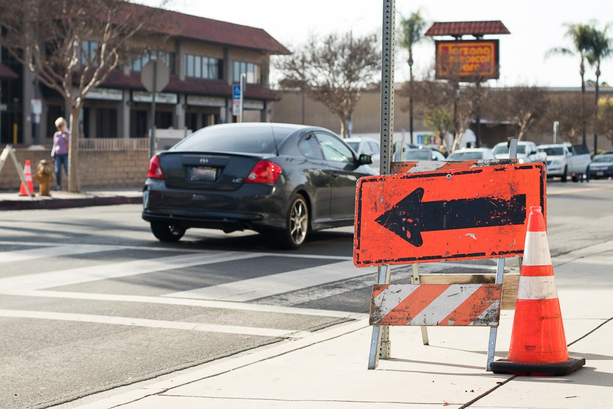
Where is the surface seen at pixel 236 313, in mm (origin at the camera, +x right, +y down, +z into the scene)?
(-570, 894, 7848)

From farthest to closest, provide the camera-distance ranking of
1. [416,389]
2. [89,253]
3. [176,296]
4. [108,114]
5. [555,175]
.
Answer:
[108,114]
[555,175]
[89,253]
[176,296]
[416,389]

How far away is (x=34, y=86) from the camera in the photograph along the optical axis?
168ft

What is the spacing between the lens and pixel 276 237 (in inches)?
470

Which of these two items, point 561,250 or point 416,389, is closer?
point 416,389

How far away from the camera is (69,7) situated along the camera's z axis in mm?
24578

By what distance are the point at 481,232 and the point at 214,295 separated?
11.8 feet

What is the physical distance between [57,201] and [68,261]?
10.3 meters

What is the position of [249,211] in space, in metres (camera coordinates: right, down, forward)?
(-0.69, 0.09, 11.57)

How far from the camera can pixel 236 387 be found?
17.4 ft

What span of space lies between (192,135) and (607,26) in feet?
222

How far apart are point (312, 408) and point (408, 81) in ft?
200

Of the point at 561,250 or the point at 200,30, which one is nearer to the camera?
the point at 561,250

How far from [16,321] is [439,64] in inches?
2207

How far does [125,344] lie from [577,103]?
76365mm

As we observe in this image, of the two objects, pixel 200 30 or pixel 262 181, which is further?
pixel 200 30

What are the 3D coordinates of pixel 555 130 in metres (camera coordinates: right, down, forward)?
(13.99, -4.18, 53.91)

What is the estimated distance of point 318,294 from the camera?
8820mm

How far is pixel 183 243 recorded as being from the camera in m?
12.8

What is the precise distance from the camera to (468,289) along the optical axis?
18.3 feet

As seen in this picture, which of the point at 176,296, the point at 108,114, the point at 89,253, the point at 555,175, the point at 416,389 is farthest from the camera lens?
the point at 108,114

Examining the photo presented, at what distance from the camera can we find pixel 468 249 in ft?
18.7

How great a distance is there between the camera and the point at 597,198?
84.3 ft
